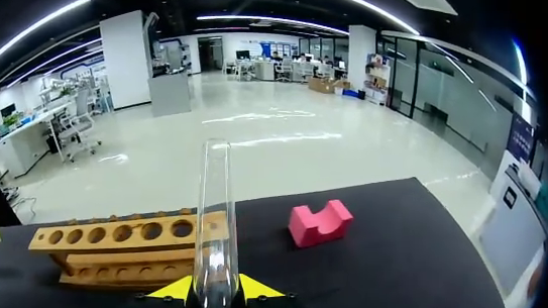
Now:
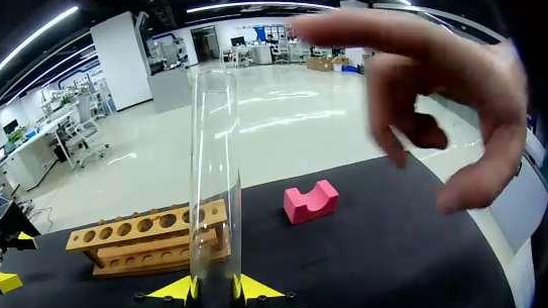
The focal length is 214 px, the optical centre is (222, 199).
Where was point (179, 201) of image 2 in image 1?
[167, 208]
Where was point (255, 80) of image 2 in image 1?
[256, 95]
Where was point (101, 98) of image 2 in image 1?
[100, 94]
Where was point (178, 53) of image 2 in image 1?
[182, 59]
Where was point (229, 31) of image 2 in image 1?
[235, 44]
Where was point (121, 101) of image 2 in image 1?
[120, 100]
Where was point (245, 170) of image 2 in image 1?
[237, 183]
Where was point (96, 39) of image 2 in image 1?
[104, 34]
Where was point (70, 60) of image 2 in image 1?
[75, 51]
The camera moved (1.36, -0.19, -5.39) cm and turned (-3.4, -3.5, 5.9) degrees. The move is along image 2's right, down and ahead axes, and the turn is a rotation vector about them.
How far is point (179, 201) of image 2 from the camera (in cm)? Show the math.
Same point in image 1: (167, 208)
Lens distortion: small
Without the rotation = (167, 208) rotated by (3.4, 3.5, -5.9) degrees = (181, 200)
Shift in x = 181 − 179 = 2 px, too small to triangulate
Estimated depth ≈ 166.5 cm
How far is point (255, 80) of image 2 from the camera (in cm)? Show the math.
Same point in image 1: (256, 95)
Lens distortion: too large to triangulate
Estimated depth ≈ 415.2 cm
